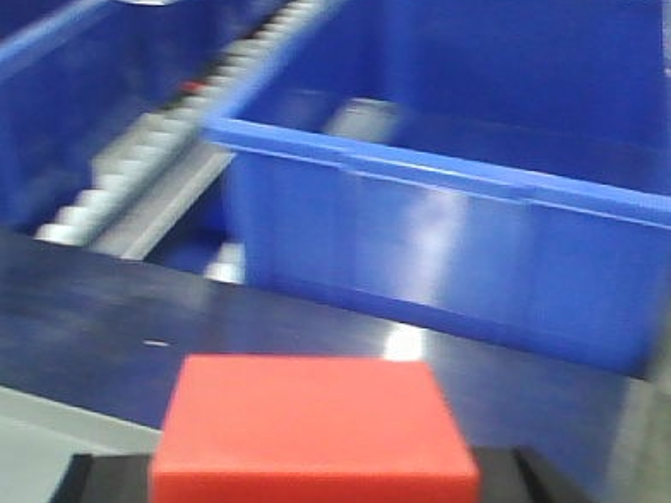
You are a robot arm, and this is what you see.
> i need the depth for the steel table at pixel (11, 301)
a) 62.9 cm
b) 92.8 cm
a
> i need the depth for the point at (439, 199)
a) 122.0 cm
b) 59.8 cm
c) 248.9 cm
b
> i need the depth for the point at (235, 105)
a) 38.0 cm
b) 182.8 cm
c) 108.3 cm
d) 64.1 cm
d
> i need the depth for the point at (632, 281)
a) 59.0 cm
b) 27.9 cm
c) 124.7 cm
a
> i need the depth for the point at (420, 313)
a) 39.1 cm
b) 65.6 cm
b
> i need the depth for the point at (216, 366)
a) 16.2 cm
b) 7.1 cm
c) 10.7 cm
c
